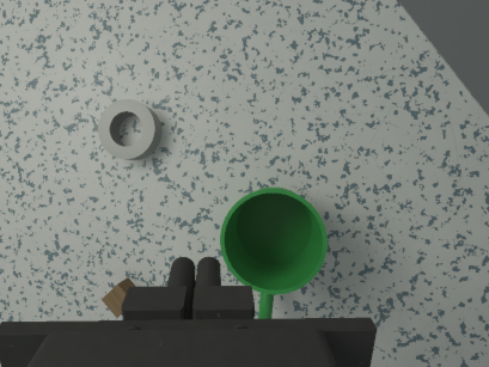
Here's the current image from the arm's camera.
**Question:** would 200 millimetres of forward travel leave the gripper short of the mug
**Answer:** no

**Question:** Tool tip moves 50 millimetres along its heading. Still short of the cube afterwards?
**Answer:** yes

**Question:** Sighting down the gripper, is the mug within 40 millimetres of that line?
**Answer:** no

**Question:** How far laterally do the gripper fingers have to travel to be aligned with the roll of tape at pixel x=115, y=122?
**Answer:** left by 86 millimetres

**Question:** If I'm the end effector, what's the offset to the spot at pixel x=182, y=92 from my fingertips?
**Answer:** left by 23 millimetres / up by 72 millimetres / forward by 193 millimetres

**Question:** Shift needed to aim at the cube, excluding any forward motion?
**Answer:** left by 81 millimetres / down by 103 millimetres

